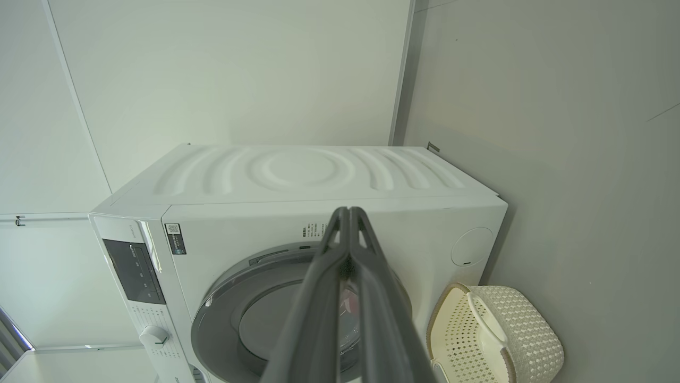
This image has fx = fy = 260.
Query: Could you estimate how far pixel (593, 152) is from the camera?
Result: 38.9 cm
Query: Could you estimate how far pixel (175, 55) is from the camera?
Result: 77.8 cm
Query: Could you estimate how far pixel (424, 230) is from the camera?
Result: 50.0 cm
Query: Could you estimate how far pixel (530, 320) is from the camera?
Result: 44.7 cm
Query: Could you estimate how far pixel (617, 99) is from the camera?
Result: 35.5 cm
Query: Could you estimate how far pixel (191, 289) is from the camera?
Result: 47.5 cm
